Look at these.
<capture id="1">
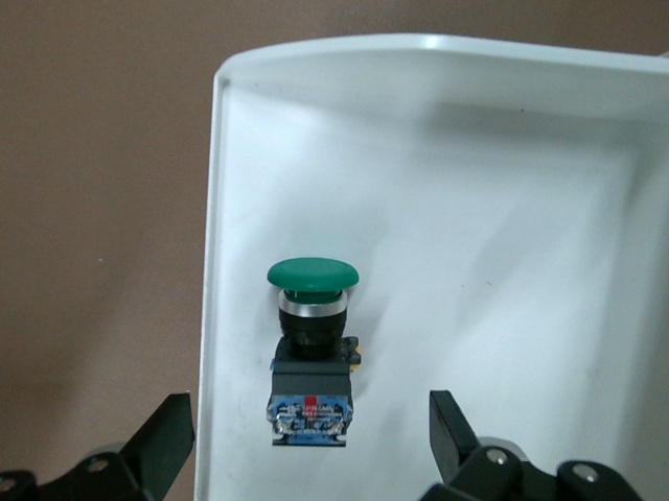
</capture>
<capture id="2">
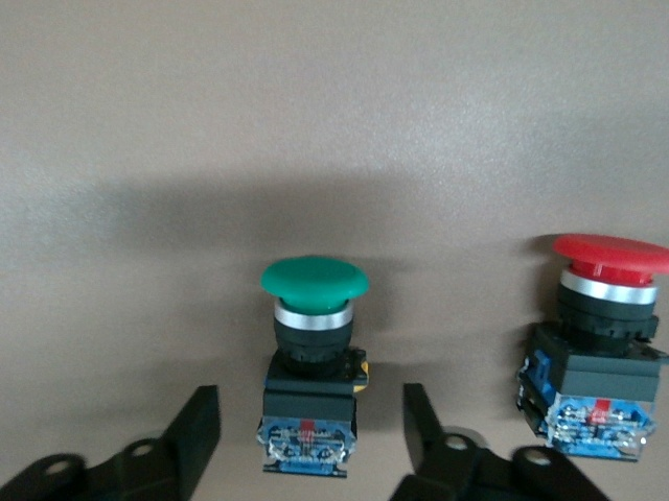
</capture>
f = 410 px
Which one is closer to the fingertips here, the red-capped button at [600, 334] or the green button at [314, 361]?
The green button

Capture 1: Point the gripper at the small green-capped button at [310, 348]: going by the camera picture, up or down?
Up

